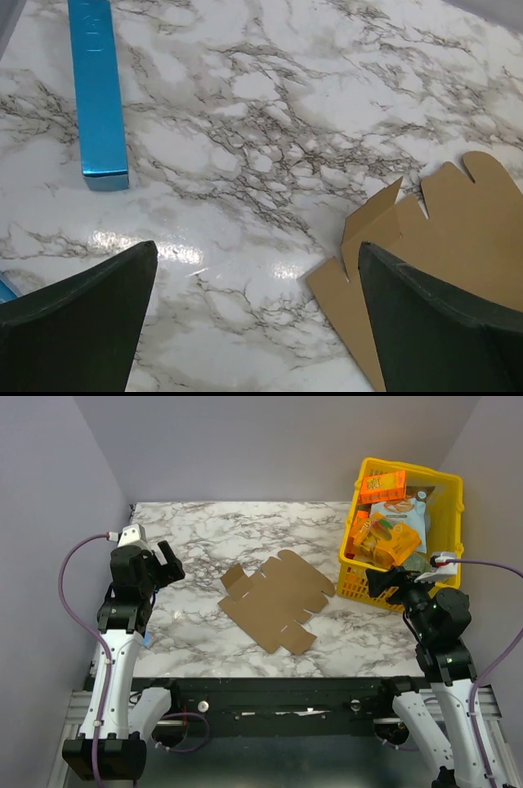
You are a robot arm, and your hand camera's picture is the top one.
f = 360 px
From the lens, the slim blue bar at (x=97, y=89) is about 35 cm away.
The camera sees point (x=417, y=169) at a depth of 48 cm.
Measured from the camera, point (x=414, y=272) is 11 cm away.
The distance of the slim blue bar at (x=97, y=89) from point (x=118, y=39) is about 11 cm.
The camera sees point (x=299, y=206) at a depth of 42 cm.
Point (x=414, y=272) and point (x=417, y=169) are 41 cm apart.
Between point (x=100, y=203) and point (x=238, y=32), the one that comes first in depth is point (x=100, y=203).
Point (x=118, y=39) appears at a camera distance of 42 cm.
